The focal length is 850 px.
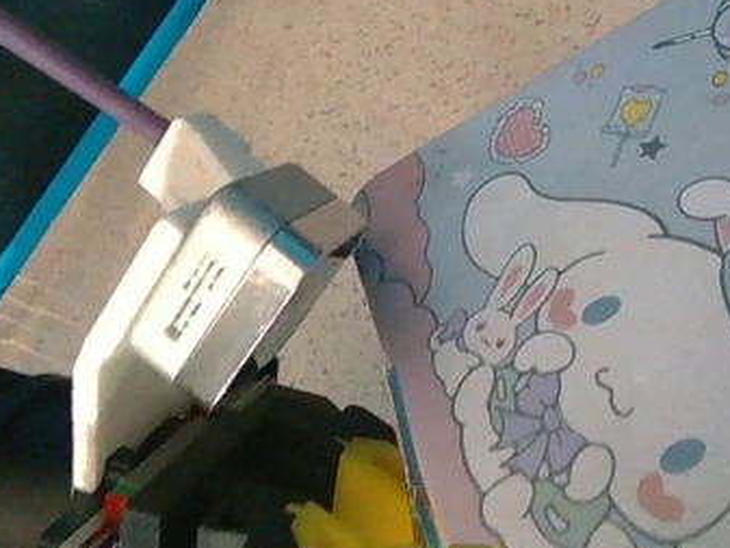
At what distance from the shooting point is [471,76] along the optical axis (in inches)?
14.72

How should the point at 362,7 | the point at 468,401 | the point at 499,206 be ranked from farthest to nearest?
1. the point at 362,7
2. the point at 499,206
3. the point at 468,401

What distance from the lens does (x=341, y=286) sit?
1.216 ft

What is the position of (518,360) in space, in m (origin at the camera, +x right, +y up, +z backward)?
(0.032, -0.018, -0.174)

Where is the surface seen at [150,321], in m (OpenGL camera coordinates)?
(-0.041, -0.009, -0.167)

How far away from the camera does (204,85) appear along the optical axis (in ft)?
1.83

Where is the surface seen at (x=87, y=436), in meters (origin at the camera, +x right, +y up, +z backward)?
(-0.056, -0.033, -0.177)

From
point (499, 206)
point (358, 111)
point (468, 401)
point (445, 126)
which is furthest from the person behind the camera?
point (358, 111)

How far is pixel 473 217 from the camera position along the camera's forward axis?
0.671 feet

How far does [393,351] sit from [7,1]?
1.826 ft

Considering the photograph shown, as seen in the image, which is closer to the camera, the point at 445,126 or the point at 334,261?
the point at 334,261

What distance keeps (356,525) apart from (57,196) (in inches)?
21.10

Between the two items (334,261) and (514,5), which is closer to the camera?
(334,261)

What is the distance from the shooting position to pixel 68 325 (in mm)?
535

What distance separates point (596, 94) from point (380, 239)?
6.5 cm

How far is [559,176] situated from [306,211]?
62mm

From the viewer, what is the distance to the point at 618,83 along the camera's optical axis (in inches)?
7.86

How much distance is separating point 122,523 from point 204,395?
0.03m

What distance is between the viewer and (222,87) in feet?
1.76

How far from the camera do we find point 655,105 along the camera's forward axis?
0.19 m

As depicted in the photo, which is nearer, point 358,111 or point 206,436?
point 206,436

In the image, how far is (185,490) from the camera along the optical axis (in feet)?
0.57

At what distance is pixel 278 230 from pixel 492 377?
54 millimetres
